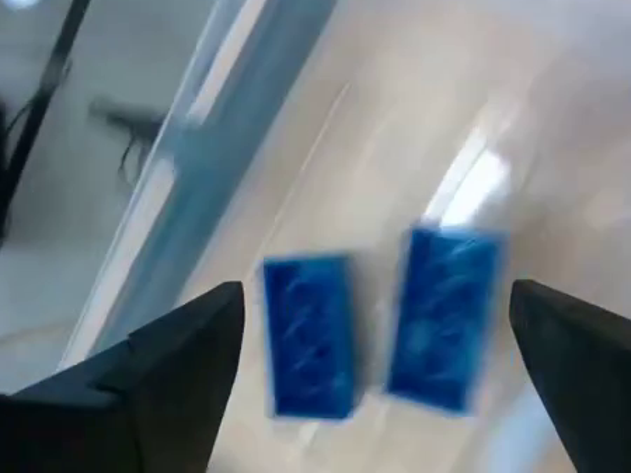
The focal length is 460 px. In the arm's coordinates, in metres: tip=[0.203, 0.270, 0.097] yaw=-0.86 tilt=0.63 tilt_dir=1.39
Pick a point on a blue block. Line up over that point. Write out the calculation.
Blue block: at (307, 282)
Where the gripper would land: (421, 298)
Offset right in the image ≈ -0.048 m
Offset up in the image ≈ 0.006 m
Image right, in the arm's axes = (cos(yaw), sin(yaw)) = (cos(-0.86), sin(-0.86)) = (0.652, -0.758)
Image up, in the arm's axes = (-sin(yaw), cos(yaw)) = (0.758, 0.652)
Move = offset right · image right + offset up · image up = -0.048 · (0.652, -0.758) + 0.006 · (0.758, 0.652) = (-0.027, 0.040) m
Goal = tip + move = (0.203, 0.270) + (-0.027, 0.040) = (0.176, 0.310) m
Distance to move = √((-0.027)² + 0.040²) = 0.048 m
Lined up to begin with (within 0.02 m)? 0.048 ≥ 0.02, so no
